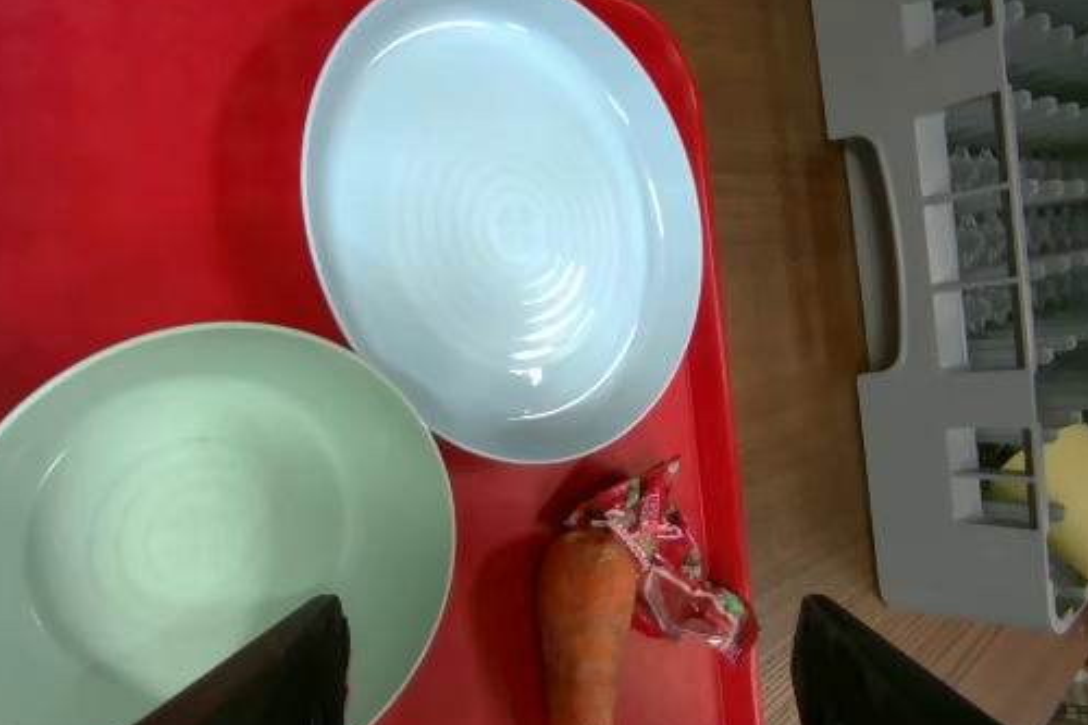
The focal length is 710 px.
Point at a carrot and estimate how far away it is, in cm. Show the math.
Location: (588, 564)
Edges: (542, 650), (623, 650)
Size in pixels = 623 - 542 = 81 px
Real size: about 3.1 cm
Distance = focal length * real size / size in pixels = 710 * 3.1 / 81 = 27.2 cm
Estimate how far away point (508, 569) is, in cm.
28.1
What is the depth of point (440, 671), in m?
0.26
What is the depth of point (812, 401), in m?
0.43
